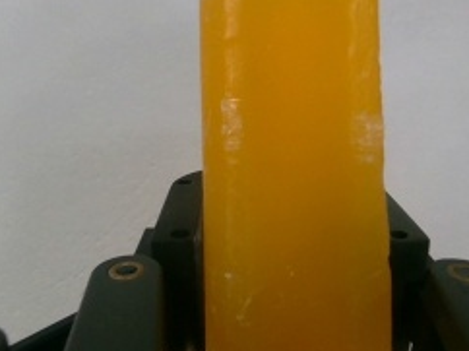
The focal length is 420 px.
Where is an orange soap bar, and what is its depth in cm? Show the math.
Position in the image: (297, 231)
Opposite edges: (204, 218), (386, 216)
Span in pixels = √((386 - 204)² + (218 - 216)²) = 182 px
Physical span ≈ 3.4 cm
Depth = focal length × physical span / span in pixels = 420 × 3.4 / 182 = 7.8 cm
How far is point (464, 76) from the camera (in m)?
0.17
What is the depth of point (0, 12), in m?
0.17
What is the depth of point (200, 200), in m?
0.10
